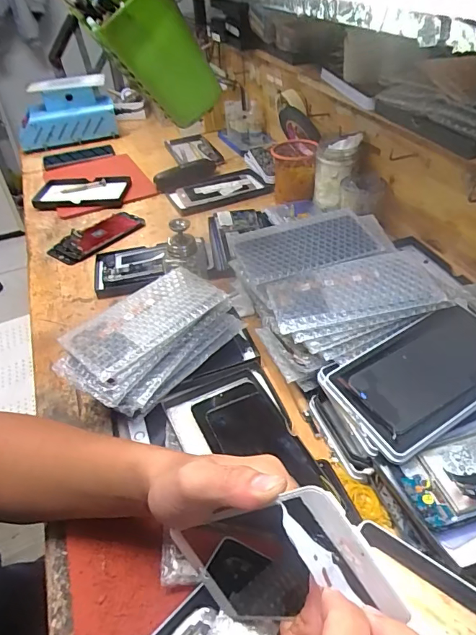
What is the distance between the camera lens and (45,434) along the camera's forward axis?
1.239 ft

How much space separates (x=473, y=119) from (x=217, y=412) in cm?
40.4

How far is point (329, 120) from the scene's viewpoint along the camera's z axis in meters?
0.818

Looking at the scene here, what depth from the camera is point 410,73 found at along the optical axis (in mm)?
534

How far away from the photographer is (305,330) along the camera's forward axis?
17.36 inches

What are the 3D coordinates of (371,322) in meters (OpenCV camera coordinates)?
(0.137, 0.005, 0.449)

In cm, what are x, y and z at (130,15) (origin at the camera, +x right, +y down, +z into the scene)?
(-9.1, -25.5, 37.0)

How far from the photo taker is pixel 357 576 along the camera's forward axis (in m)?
0.207

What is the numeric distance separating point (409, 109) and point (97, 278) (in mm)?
474

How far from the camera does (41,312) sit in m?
0.616

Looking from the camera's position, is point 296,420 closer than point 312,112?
Yes

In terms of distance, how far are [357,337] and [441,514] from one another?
17.5 cm

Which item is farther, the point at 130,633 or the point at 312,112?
the point at 312,112

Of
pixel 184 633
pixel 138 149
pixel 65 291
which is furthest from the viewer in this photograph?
pixel 138 149

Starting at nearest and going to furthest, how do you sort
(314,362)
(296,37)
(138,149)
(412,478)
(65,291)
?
(412,478) < (314,362) < (65,291) < (296,37) < (138,149)

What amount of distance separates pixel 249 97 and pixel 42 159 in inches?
19.81

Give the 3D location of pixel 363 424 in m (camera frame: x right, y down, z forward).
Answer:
(0.113, 0.096, 0.393)

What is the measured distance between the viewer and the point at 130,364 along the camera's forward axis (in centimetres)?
43.1

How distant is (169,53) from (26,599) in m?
0.608

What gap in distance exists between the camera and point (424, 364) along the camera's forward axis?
437mm

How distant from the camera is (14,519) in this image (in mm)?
388

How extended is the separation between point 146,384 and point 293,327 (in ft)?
0.524

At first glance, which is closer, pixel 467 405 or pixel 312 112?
pixel 467 405
